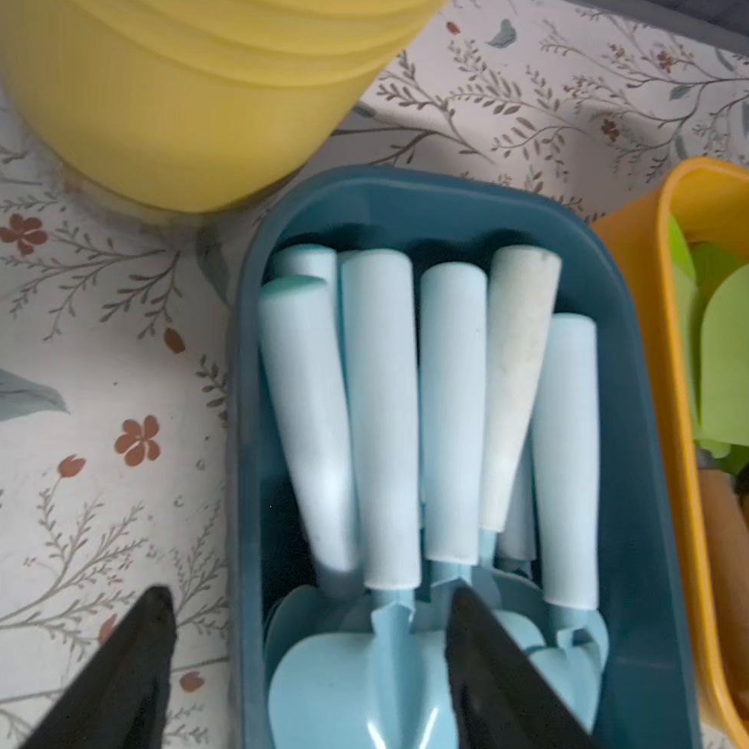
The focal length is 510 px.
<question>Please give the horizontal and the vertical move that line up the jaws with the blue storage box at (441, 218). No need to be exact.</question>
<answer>right 51 mm and up 33 mm</answer>
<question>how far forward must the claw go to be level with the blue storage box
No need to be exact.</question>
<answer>128 mm</answer>
